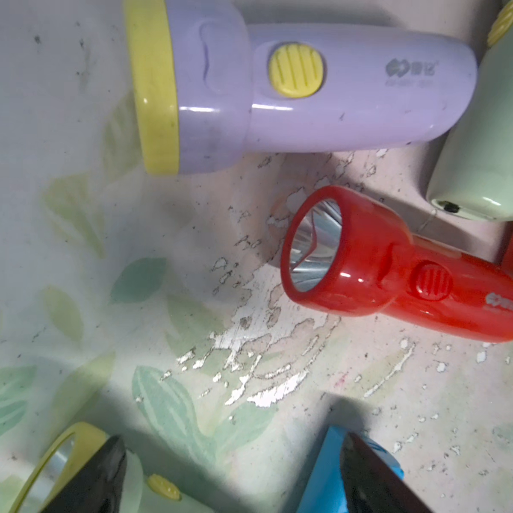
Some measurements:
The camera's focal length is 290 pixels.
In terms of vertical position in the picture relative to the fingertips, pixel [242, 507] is further down.
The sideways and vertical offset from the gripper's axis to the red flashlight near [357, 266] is 4.2 cm right and 4.7 cm up.
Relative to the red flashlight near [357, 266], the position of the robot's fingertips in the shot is lower.
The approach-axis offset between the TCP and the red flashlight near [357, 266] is 2.5 cm.
